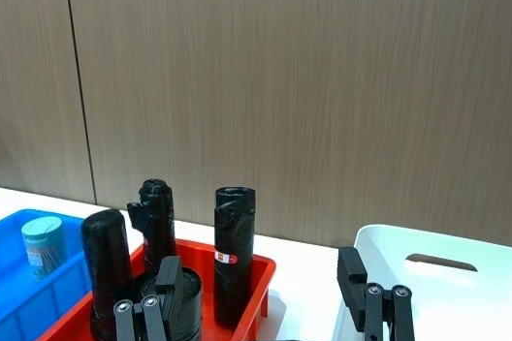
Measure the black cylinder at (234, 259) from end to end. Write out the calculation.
Real size ~ 16.2 cm
Edge pixels: (234, 187), (234, 325)
Size in pixels = 325 - 187 = 138 px
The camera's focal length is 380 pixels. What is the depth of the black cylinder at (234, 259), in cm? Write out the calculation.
Distance from the camera = focal length * real size / size in pixels = 380 * 16.2 / 138 = 44.6 cm
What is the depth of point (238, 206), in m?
0.415
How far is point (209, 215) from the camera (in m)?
0.675
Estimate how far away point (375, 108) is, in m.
0.533
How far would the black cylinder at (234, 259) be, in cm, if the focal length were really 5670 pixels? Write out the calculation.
Distance from the camera = focal length * real size / size in pixels = 5670 * 16.2 / 138 = 665.6 cm
